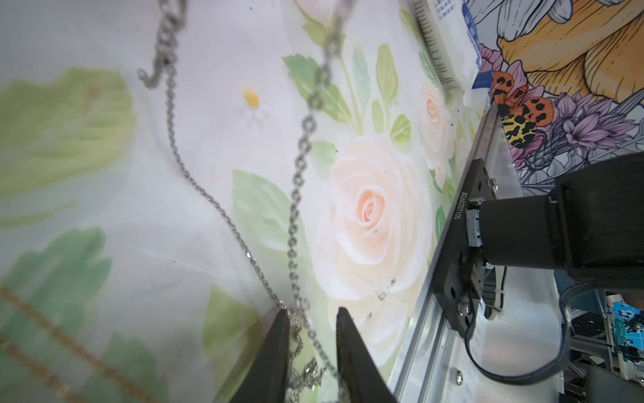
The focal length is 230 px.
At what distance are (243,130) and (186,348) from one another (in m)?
0.081

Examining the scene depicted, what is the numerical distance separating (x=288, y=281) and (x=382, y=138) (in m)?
0.119

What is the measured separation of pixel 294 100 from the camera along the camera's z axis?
122mm

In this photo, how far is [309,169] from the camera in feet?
0.400

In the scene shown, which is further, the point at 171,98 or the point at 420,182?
the point at 420,182

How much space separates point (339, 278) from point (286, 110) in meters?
0.089

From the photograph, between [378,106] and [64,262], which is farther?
[378,106]

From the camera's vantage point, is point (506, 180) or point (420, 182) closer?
point (420, 182)

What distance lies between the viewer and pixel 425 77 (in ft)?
0.776

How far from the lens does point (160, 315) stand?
0.074 metres

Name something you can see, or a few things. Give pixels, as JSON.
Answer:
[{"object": "necklace", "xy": [296, 181]}]

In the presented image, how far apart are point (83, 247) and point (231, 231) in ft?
0.140

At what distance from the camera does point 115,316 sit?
6.8cm

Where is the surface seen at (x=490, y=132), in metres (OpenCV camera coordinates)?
(0.292, -0.097, 0.375)

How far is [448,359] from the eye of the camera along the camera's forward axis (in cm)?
18.7

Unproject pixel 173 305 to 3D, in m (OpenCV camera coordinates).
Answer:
(-0.048, 0.035, 0.077)

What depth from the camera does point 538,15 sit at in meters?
0.339

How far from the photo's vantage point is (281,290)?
0.337 ft
